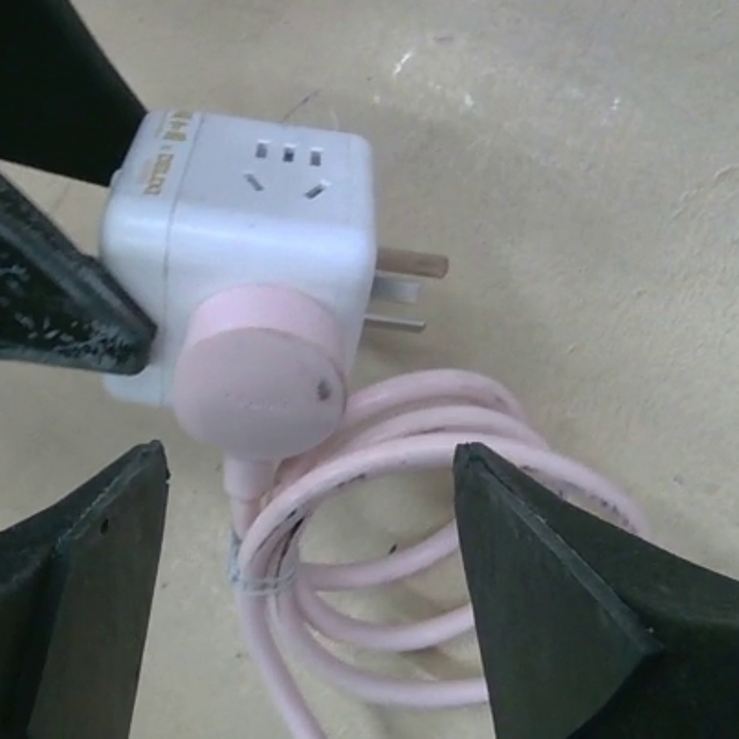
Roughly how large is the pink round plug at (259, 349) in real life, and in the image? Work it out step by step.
Actual size ≈ 3.7 cm
Opposite edges: (259, 285), (259, 461)
Size in the image = 461 - 285 = 176 px
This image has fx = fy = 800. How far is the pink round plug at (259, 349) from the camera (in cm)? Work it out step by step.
Depth = focal length * actual size / size in the image = 800 * 3.7 / 176 = 16.8 cm
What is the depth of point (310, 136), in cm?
18.7
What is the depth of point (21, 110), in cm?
19.8
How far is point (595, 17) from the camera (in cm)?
24.3
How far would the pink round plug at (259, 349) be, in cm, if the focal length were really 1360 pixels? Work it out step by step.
Depth = focal length * actual size / size in the image = 1360 * 3.7 / 176 = 28.6 cm
